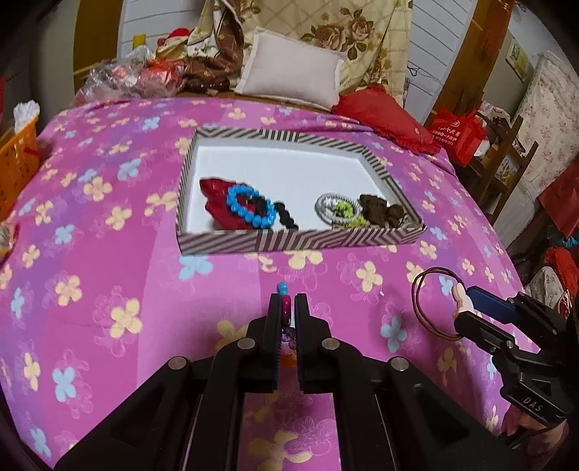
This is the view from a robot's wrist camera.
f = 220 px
> How far apart, point to point, are the surface at x=299, y=253 and the surface at x=410, y=180? Measure in millimeters.
Approximately 382mm.
> Could you estimate how far the surface at x=198, y=340 is from the camera? Measure in millimeters.
Approximately 166mm.
> Order the surface at x=299, y=253 and the surface at x=334, y=324 by distance to the camera: which is closest?
The surface at x=334, y=324.
